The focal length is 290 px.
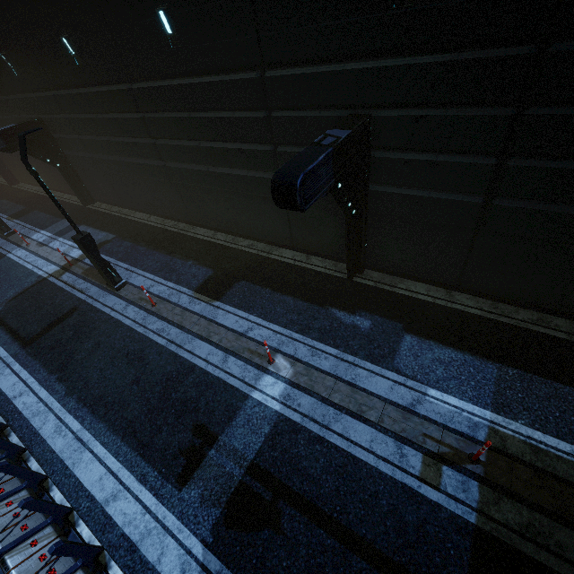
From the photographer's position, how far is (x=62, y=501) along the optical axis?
20.7ft

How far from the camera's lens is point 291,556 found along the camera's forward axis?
515cm

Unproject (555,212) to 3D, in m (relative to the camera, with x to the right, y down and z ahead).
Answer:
(5.83, -1.63, 6.23)

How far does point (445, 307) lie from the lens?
8547 mm

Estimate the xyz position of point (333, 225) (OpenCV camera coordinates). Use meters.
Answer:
(1.60, -2.13, 9.95)

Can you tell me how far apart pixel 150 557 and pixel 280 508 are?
8.46ft

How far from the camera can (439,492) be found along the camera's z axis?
5.48 m

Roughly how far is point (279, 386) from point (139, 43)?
11.5 m

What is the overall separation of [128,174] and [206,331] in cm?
1026

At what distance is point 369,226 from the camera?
363 inches

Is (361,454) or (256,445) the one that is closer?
(361,454)

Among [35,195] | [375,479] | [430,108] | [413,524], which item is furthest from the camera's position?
[35,195]

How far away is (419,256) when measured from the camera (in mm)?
8969

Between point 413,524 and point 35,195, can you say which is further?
point 35,195

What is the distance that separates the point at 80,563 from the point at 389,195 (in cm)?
1041

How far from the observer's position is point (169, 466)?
21.4ft

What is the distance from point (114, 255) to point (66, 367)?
6.13 m

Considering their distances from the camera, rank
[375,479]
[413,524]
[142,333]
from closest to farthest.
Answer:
[413,524] → [375,479] → [142,333]

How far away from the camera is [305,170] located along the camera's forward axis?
16.5ft

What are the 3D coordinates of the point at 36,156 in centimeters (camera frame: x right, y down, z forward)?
(-1367, -712, 1566)

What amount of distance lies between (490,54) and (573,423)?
7462 millimetres

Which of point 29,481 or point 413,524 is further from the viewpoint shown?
point 29,481

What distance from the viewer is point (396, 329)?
8234mm
